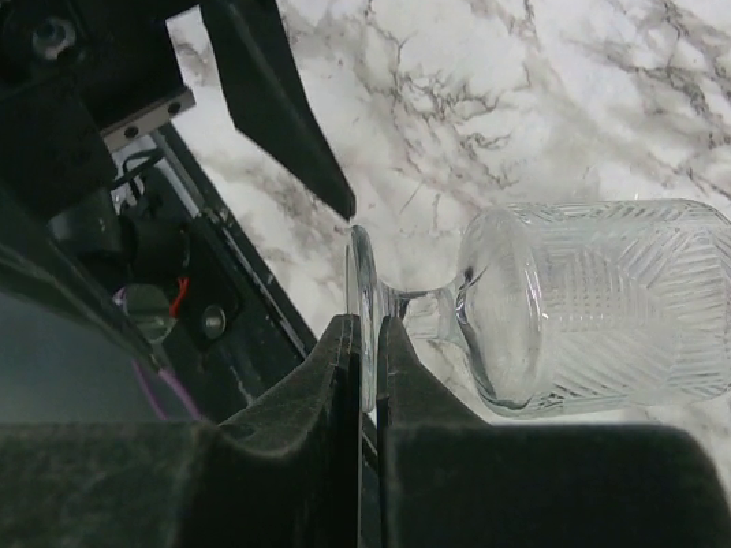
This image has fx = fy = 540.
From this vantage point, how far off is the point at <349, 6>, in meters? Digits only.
0.435

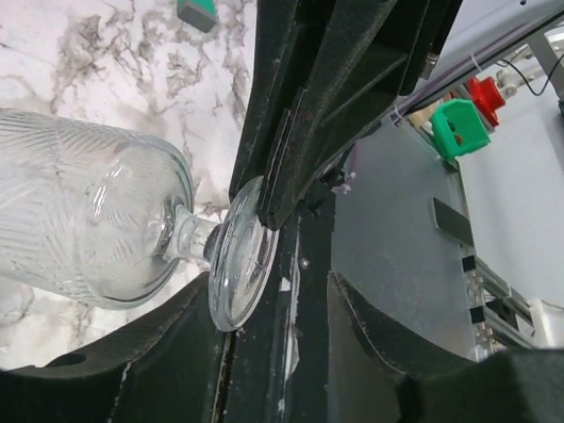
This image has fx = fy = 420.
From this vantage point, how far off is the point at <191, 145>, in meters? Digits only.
0.442

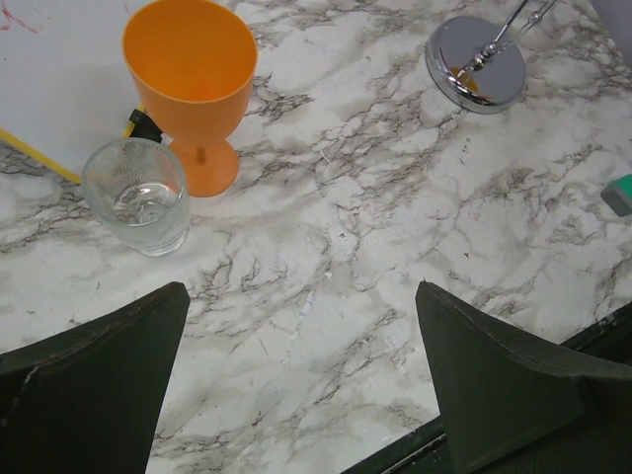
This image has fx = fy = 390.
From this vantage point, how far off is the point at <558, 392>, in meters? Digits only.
0.063

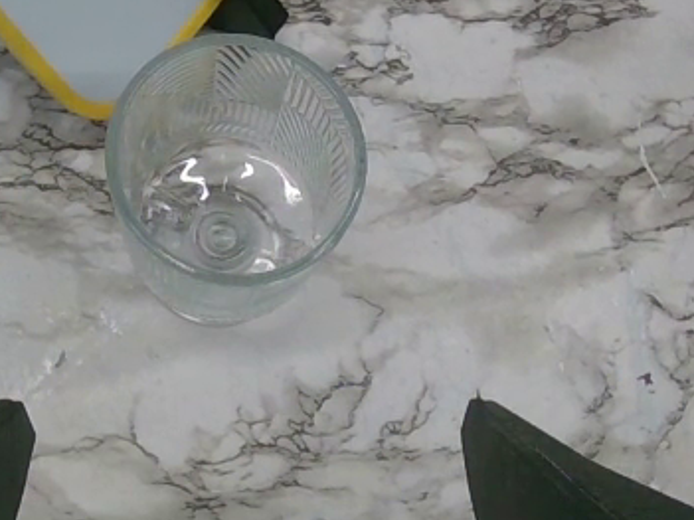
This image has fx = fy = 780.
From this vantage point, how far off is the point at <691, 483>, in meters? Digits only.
0.330

